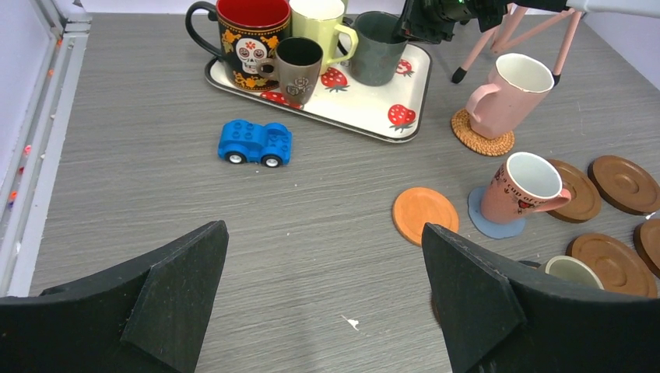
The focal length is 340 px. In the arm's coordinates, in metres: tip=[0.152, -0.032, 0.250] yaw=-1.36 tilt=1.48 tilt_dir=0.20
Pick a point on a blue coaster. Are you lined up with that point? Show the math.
Blue coaster: pixel (498, 231)
Where the gripper would land if lowered straight down: (295, 338)
Error right in the picture ≈ 0.265 m
Error up in the picture ≈ 0.140 m
Picture right, in the arm's axes = (cos(yaw), sin(yaw)) = (cos(-1.36), sin(-1.36)) = (0.209, -0.978)
Picture up, in the arm's axes = (-sin(yaw), cos(yaw)) = (0.978, 0.209)
Move = error right × picture right + error up × picture up = 0.265 × (0.209, -0.978) + 0.140 × (0.978, 0.209) = (0.192, -0.230) m
New position = tip + move = (0.152, -0.032) + (0.192, -0.230) = (0.344, -0.262) m
Length of the move = √(0.192² + (-0.230)²) = 0.300 m
Lined up (within 0.02 m)? 0.300 ≥ 0.02, so no
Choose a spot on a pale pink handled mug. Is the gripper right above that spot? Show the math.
Pale pink handled mug: pixel (503, 101)
Where the gripper would land if lowered straight down: (295, 338)
Error right in the picture ≈ 0.269 m
Error up in the picture ≈ 0.295 m
Picture right, in the arm's axes = (cos(yaw), sin(yaw)) = (cos(-1.36), sin(-1.36)) = (0.209, -0.978)
Picture up, in the arm's axes = (-sin(yaw), cos(yaw)) = (0.978, 0.209)
Move = error right × picture right + error up × picture up = 0.269 × (0.209, -0.978) + 0.295 × (0.978, 0.209) = (0.345, -0.201) m
New position = tip + move = (0.152, -0.032) + (0.345, -0.201) = (0.497, -0.233) m
Length of the move = √(0.345² + (-0.201)²) = 0.399 m
Lined up (within 0.02 m)? 0.399 ≥ 0.02, so no
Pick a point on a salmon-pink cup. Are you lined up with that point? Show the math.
Salmon-pink cup: pixel (525, 190)
Where the gripper would land if lowered straight down: (295, 338)
Error right in the picture ≈ 0.251 m
Error up in the picture ≈ 0.146 m
Picture right, in the arm's axes = (cos(yaw), sin(yaw)) = (cos(-1.36), sin(-1.36)) = (0.209, -0.978)
Picture up, in the arm's axes = (-sin(yaw), cos(yaw)) = (0.978, 0.209)
Move = error right × picture right + error up × picture up = 0.251 × (0.209, -0.978) + 0.146 × (0.978, 0.209) = (0.195, -0.215) m
New position = tip + move = (0.152, -0.032) + (0.195, -0.215) = (0.347, -0.247) m
Length of the move = √(0.195² + (-0.215)²) = 0.290 m
Lined up (within 0.02 m)? 0.290 ≥ 0.02, so no
